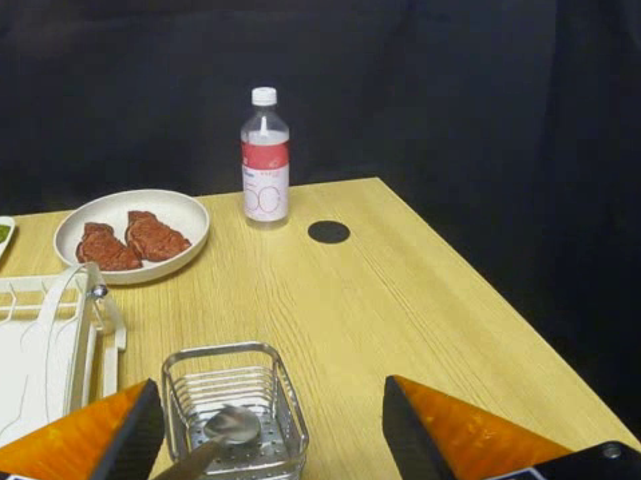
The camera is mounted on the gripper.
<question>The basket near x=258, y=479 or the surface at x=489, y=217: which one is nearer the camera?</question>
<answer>The nearer one is the basket near x=258, y=479.</answer>
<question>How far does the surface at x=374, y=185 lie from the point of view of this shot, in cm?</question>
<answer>It's about 68.4 centimeters away.</answer>
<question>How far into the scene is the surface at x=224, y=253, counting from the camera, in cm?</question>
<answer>50.3 centimeters, roughly.</answer>
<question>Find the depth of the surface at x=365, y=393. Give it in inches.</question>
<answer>About 13.4 inches from the camera.</answer>
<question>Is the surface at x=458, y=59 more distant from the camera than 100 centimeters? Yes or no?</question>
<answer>no</answer>
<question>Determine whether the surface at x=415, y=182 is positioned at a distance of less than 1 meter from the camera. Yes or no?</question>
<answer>yes</answer>
